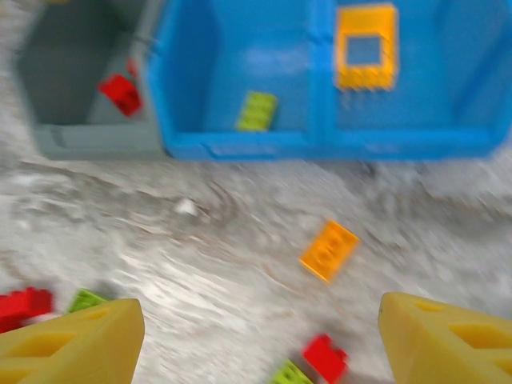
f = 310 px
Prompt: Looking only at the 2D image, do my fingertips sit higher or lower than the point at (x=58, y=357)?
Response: higher

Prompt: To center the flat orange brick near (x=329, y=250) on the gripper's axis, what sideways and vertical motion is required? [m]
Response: right: 0.063 metres; down: 0.091 metres

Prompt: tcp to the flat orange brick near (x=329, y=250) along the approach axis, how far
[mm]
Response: 156 millimetres

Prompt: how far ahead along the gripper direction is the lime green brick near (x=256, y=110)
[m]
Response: 0.284 metres

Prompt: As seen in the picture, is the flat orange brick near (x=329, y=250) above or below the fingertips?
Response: above

